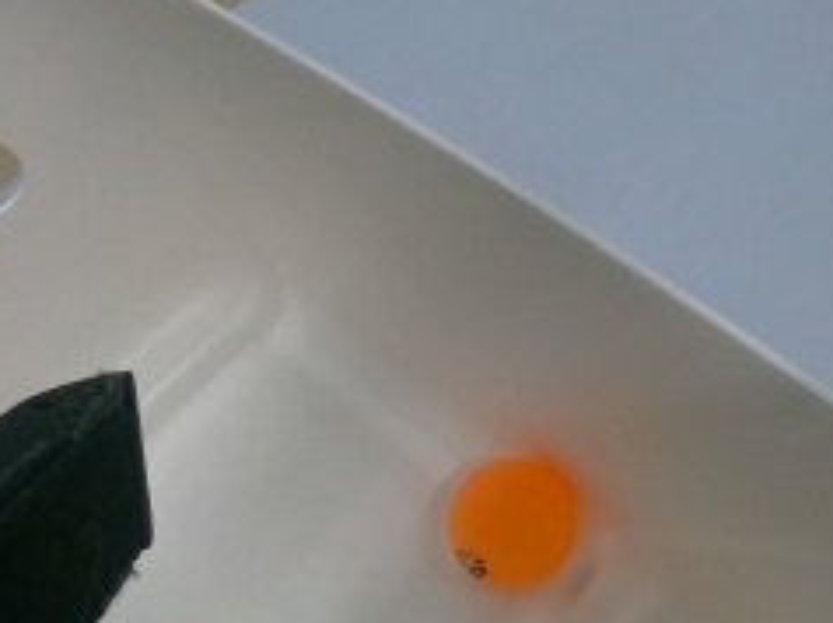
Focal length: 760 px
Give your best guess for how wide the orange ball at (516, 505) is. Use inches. Measured across, the orange ball at (516, 505) comes to 1.7 in.
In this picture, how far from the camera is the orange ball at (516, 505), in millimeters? The orange ball at (516, 505) appears at a camera distance of 250 mm.
